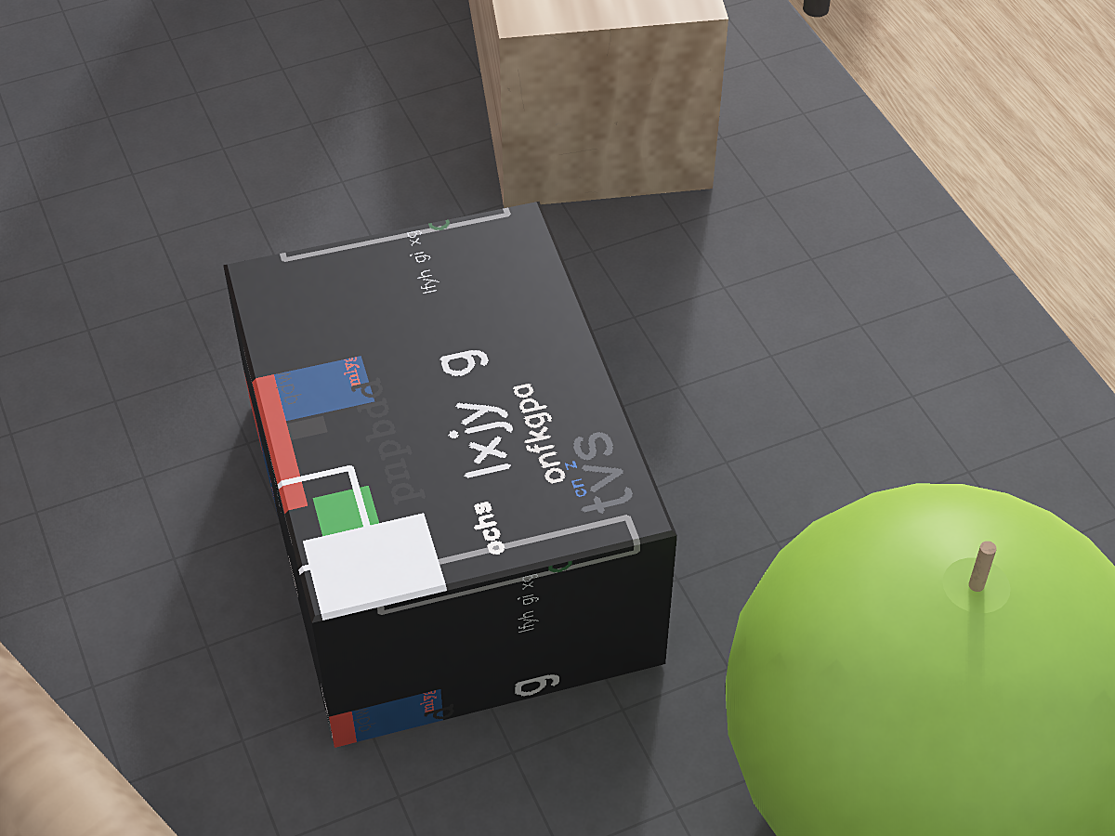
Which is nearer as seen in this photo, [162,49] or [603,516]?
[603,516]

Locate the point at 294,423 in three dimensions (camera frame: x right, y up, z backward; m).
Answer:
(-0.049, -0.001, -0.340)

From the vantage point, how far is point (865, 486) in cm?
38.7

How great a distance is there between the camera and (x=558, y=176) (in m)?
0.435

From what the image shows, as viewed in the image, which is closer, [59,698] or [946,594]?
[946,594]

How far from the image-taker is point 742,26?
48.4cm

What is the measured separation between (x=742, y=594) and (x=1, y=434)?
0.532ft

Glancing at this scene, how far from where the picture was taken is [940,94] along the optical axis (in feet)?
6.164

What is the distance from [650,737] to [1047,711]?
90 mm

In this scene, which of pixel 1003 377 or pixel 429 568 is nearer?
pixel 429 568

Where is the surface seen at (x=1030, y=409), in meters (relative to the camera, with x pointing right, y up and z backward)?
(0.103, 0.002, -0.401)

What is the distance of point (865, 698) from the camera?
0.933 feet

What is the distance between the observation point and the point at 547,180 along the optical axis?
0.435 metres

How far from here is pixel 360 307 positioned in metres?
0.359

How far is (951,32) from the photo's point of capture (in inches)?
76.44

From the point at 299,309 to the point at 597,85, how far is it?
0.322 ft
